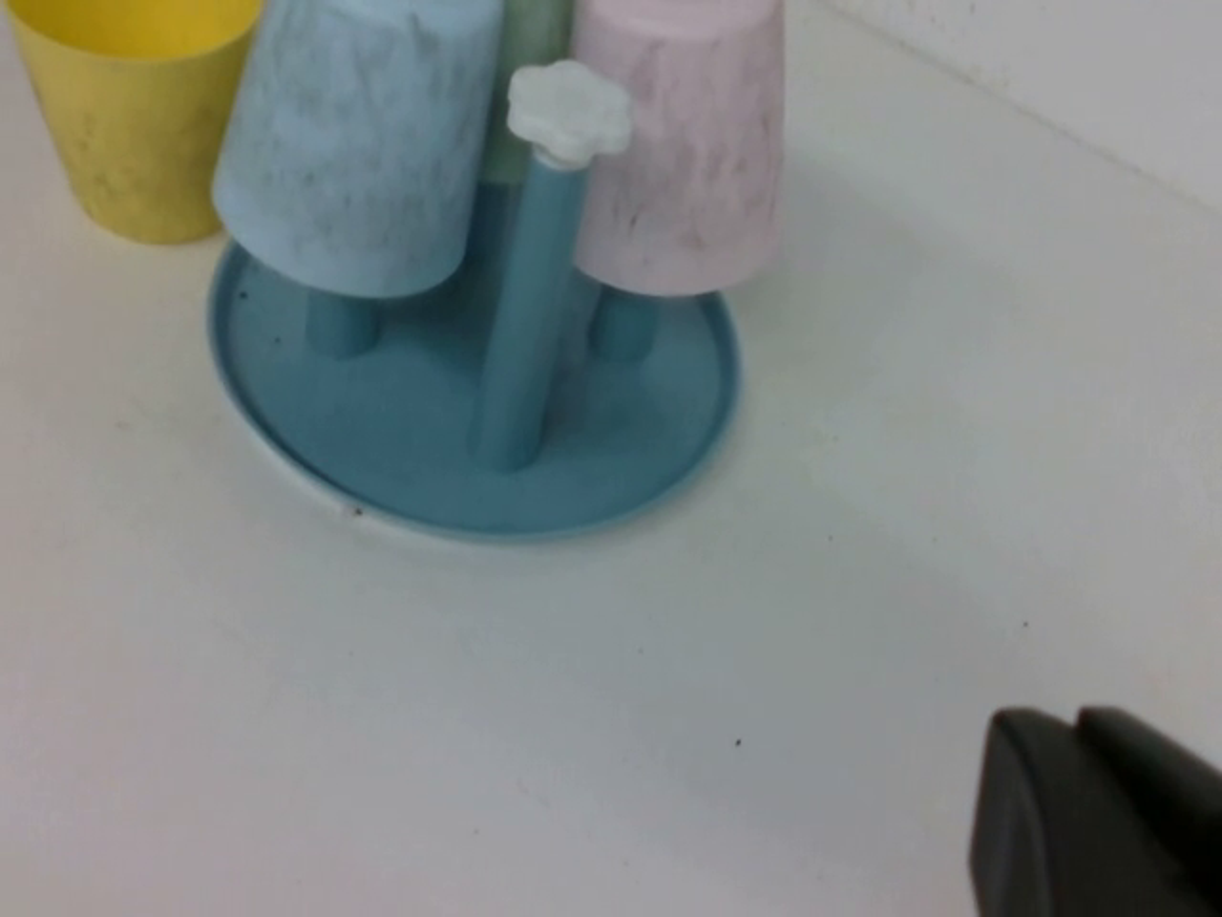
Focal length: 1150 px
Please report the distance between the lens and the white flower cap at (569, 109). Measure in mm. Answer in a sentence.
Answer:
The camera is separated from the white flower cap at (569, 109) by 283mm.
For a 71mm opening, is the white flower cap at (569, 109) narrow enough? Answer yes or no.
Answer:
Yes.
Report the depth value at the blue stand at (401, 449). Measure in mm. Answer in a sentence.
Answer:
The blue stand at (401, 449) has a depth from the camera of 383mm.
